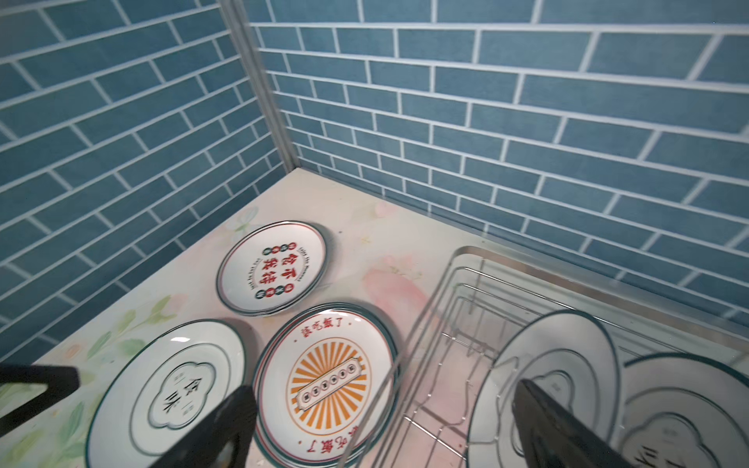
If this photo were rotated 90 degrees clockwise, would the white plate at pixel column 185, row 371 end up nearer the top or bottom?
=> Top.
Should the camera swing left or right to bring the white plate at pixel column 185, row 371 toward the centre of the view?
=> Left.
